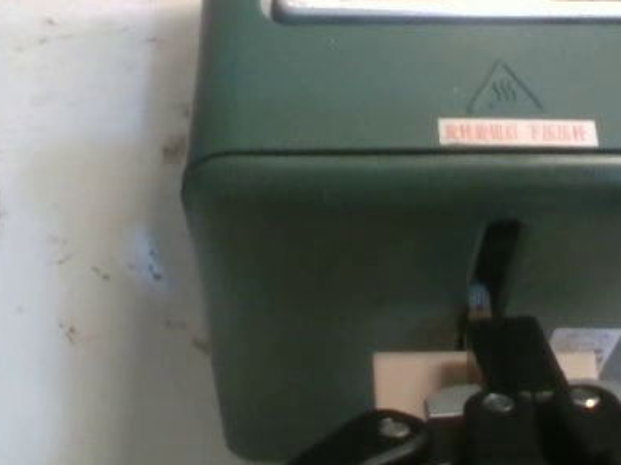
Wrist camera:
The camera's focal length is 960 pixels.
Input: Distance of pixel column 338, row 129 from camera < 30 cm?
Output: Yes.
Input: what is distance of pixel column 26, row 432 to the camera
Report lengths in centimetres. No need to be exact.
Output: 32 cm.
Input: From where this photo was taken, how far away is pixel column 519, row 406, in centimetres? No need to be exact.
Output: 14 cm.
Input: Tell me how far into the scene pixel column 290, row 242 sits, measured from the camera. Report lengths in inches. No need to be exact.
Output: 8 in.
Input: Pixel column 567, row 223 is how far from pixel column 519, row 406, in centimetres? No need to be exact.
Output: 6 cm.
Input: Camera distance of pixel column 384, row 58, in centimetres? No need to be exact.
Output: 19 cm.
